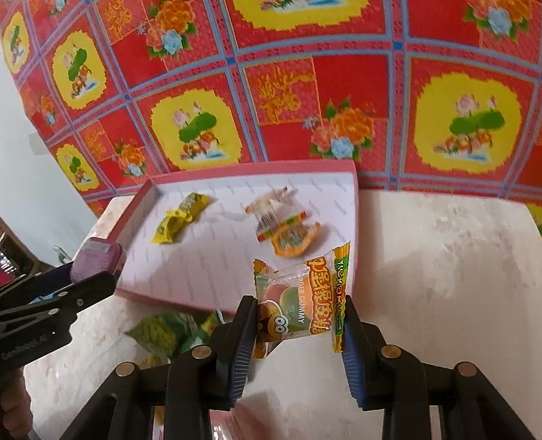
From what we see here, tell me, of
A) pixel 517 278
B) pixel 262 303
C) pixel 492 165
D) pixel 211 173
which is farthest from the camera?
pixel 211 173

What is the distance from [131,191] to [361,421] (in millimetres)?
441

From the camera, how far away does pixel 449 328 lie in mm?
147

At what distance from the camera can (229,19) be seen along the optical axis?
0.18 metres

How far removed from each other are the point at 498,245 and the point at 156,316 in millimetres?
306

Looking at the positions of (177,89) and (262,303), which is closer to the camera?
(262,303)

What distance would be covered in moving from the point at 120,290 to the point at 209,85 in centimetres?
22.0

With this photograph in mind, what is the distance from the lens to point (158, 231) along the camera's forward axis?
27.7 centimetres

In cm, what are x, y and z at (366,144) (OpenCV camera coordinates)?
(9.4, -7.7, 24.1)

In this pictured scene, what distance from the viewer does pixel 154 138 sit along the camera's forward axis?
0.30 m

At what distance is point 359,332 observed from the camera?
83 millimetres

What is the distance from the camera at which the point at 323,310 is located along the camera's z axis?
10.3cm

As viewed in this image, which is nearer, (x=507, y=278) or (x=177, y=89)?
(x=507, y=278)

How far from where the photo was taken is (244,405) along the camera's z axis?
151 mm

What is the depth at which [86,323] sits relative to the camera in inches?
9.21

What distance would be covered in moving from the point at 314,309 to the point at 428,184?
22.6cm

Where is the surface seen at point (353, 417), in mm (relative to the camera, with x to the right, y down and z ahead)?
(51, 130, 128)

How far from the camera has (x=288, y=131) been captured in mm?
255

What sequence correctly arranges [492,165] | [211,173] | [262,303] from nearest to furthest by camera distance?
[262,303]
[492,165]
[211,173]

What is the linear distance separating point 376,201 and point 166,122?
0.842ft

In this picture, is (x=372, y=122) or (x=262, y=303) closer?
(x=262, y=303)

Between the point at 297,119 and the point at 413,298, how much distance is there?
194 millimetres

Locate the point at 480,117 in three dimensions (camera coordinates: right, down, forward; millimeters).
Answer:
(189, -100, 169)
